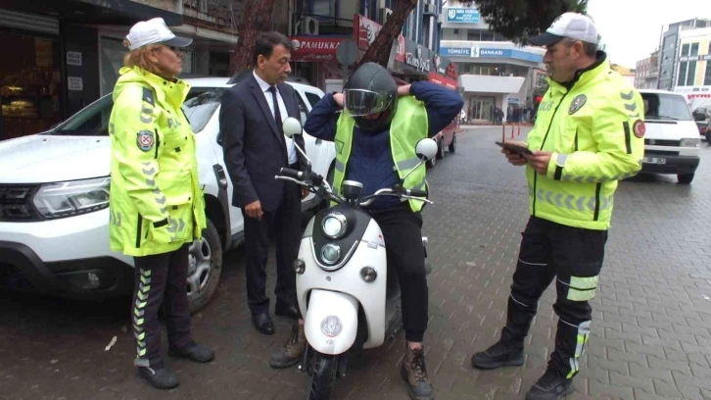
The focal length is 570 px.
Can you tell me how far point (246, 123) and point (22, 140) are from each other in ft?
6.69

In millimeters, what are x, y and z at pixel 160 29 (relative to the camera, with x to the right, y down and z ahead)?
(-1063, -924, 3092)

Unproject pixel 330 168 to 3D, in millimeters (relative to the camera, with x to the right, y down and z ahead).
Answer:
(-299, -382, 6816)

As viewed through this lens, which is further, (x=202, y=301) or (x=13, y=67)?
(x=13, y=67)

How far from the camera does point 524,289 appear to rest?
11.4ft

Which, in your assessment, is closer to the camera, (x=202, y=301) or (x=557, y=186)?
(x=557, y=186)

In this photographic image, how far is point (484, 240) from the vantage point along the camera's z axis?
6.89 meters

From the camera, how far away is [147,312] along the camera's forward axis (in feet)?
10.6

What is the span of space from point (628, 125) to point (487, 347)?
184 cm

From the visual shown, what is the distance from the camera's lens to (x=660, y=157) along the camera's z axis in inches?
474

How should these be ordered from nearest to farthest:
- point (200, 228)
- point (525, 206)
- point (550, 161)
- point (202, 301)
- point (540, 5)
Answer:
point (550, 161) < point (200, 228) < point (202, 301) < point (525, 206) < point (540, 5)

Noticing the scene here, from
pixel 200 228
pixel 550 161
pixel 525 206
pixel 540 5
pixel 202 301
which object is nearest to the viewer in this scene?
pixel 550 161

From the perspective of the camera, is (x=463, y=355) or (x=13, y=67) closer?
(x=463, y=355)

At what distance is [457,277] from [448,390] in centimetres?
215

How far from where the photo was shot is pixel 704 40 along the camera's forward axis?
3088 inches

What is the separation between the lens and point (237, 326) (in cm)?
411

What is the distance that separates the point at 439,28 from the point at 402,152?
1400 inches

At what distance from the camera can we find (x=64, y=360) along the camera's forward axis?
3.50 m

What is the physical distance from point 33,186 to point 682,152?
12.2 meters

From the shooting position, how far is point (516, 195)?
35.0 ft

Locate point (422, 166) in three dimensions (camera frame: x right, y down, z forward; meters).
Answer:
(0.38, -0.19, 3.24)

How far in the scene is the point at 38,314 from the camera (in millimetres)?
4160

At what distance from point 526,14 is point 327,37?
5.74 metres
